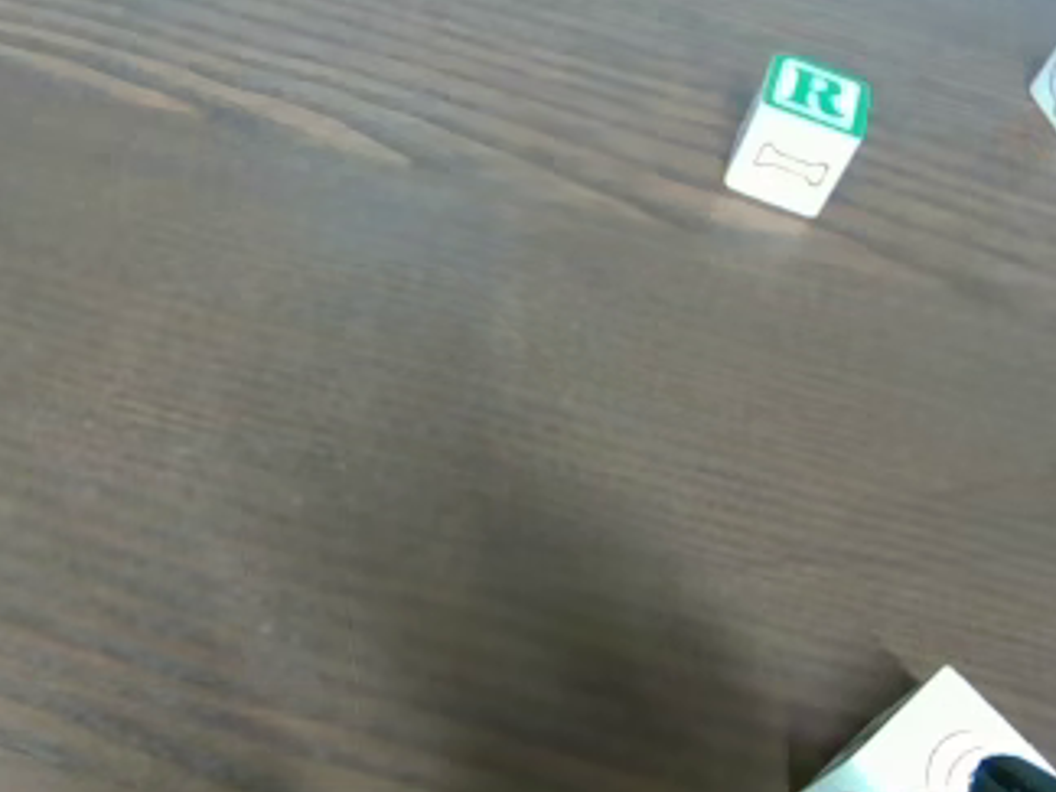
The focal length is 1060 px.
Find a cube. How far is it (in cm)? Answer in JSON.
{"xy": [809, 112], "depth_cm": 29.1}
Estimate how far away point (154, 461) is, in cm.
23.0
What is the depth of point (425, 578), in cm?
22.5
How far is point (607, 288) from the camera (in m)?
0.282
